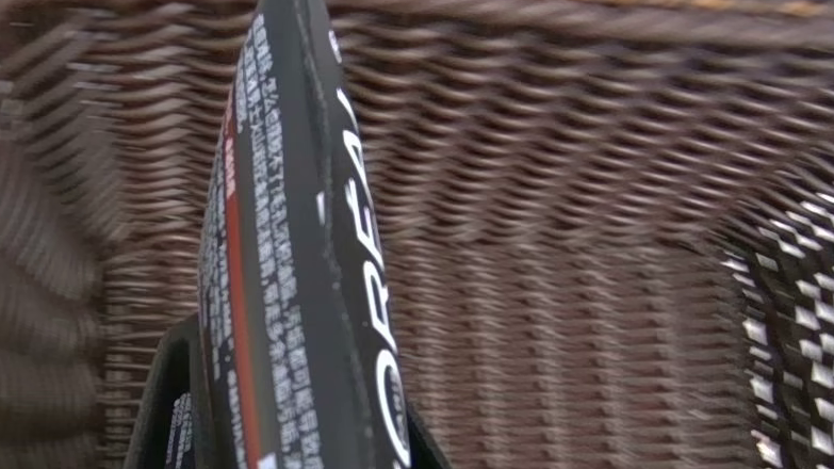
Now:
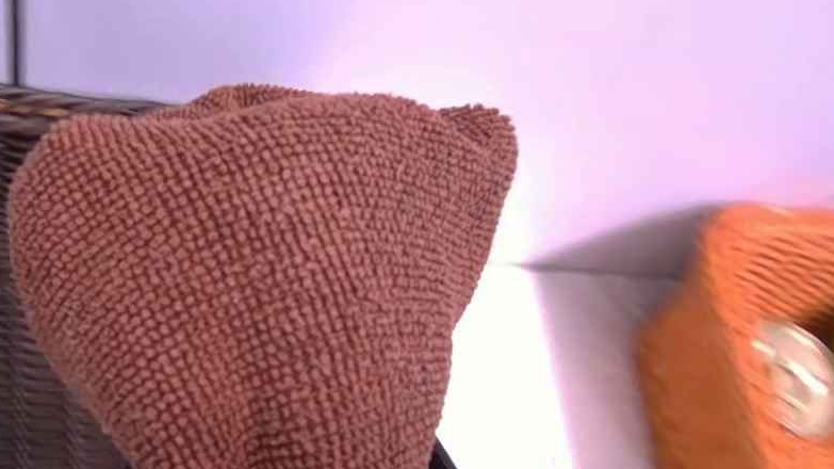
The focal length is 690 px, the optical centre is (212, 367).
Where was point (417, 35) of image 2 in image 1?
out of view
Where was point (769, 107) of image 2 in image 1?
out of view
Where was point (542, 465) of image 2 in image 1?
out of view
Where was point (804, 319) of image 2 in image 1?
out of view
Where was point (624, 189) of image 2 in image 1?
out of view
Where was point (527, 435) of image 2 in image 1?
out of view
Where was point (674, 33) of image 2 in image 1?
out of view
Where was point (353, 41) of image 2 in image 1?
out of view
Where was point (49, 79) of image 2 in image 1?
out of view
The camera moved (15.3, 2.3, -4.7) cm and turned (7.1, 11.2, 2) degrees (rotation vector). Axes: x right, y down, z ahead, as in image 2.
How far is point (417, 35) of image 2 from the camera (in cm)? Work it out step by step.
Same point in image 1: out of view, so can't triangulate
Depth by eye: about 23.3 cm
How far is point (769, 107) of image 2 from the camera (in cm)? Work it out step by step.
Same point in image 1: out of view, so can't triangulate
Depth by eye: about 27.9 cm
